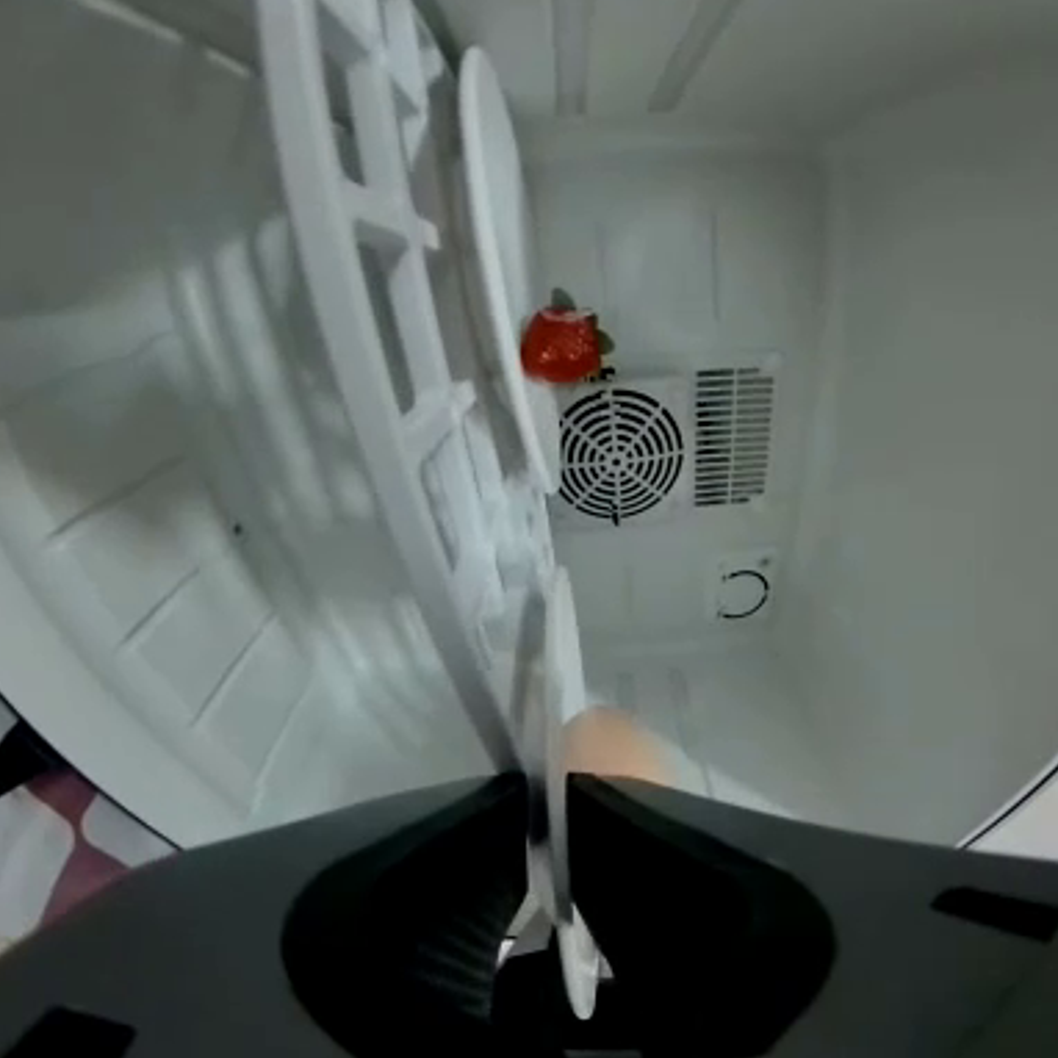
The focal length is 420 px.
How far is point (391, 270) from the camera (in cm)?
6.9
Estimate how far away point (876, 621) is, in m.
0.193
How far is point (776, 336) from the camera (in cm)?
19.7
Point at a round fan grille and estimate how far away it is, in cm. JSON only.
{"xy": [619, 436], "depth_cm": 22.6}
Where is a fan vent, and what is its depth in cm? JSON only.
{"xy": [735, 402], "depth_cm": 22.0}
